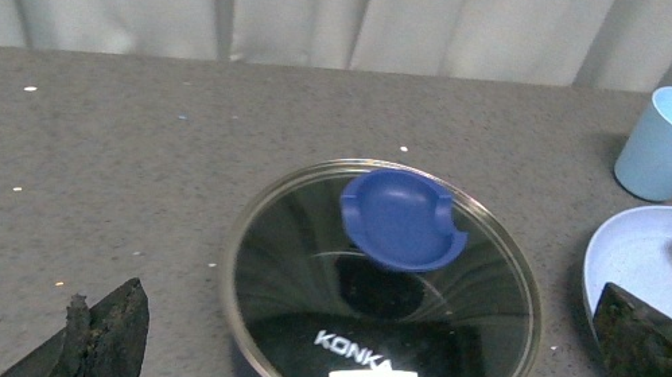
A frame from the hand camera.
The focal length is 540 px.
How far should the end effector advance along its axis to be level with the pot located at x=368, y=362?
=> Approximately 9.5 cm.
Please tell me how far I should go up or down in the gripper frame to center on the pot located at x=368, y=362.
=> Down by 11.6 cm.
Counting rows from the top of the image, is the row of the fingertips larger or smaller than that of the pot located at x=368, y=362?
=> Smaller.
